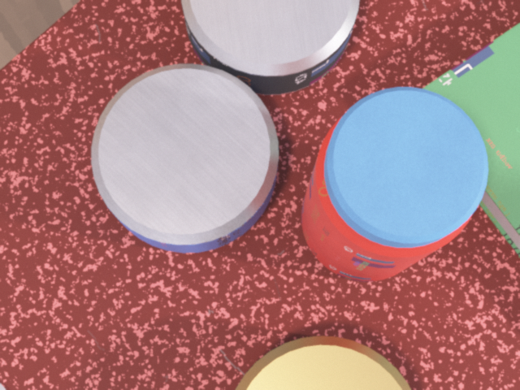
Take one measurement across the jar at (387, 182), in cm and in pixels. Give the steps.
Actual size ~ 6.0 cm
Opposite edges: (332, 127), (447, 242)
Apparent size = sqrt((447 - 332)**2 + (242 - 127)**2) = 163 px
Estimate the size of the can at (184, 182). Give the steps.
Actual size ~ 8.6 cm
Opposite edges: (184, 64), (184, 252)
Apparent size = 252 - 64 = 188 px
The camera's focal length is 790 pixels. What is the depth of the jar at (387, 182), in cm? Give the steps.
Distance = focal length * actual size / apparent size = 790 * 6.0 / 163 = 29.1 cm
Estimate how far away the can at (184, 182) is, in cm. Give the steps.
Distance = focal length * actual size / apparent size = 790 * 8.6 / 188 = 36.1 cm
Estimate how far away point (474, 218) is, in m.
0.383
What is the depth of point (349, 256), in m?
0.313
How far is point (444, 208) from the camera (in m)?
0.269
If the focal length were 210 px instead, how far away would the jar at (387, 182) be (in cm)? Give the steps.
Distance = focal length * actual size / apparent size = 210 * 6.0 / 163 = 7.7 cm
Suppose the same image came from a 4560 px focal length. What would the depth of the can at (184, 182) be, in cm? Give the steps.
Distance = focal length * actual size / apparent size = 4560 * 8.6 / 188 = 208.6 cm
